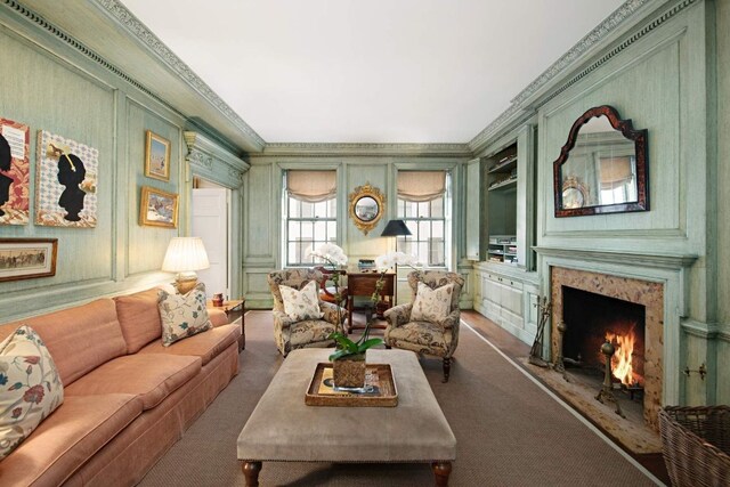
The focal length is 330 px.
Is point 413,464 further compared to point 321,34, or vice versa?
point 321,34

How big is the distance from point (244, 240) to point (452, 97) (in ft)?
13.1

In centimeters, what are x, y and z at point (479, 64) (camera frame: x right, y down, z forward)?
(105, -164, 304)

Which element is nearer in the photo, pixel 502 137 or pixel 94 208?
pixel 94 208

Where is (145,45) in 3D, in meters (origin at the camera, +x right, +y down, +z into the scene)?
(-1.70, -1.54, 2.57)

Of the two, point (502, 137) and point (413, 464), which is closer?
point (413, 464)

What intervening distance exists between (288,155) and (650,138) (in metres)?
4.86

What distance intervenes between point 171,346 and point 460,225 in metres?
4.69

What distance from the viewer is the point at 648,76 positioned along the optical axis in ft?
7.70

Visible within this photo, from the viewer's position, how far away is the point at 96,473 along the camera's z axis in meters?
1.50

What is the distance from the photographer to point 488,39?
2.64m

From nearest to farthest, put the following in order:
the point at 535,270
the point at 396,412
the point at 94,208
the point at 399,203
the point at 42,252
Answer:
the point at 396,412, the point at 42,252, the point at 94,208, the point at 535,270, the point at 399,203

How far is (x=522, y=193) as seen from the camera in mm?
4203

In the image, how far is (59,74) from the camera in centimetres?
236

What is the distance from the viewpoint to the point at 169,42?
270 cm

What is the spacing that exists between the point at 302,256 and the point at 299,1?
4.29 m

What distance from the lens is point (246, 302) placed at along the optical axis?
5750mm

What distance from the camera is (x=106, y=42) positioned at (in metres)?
2.48

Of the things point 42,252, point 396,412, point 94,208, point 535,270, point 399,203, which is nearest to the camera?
point 396,412

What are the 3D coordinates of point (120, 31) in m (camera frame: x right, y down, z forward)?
(-1.72, -1.49, 2.34)

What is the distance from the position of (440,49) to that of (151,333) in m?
3.29

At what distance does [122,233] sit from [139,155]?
0.79 metres

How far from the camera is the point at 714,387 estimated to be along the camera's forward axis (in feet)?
6.39
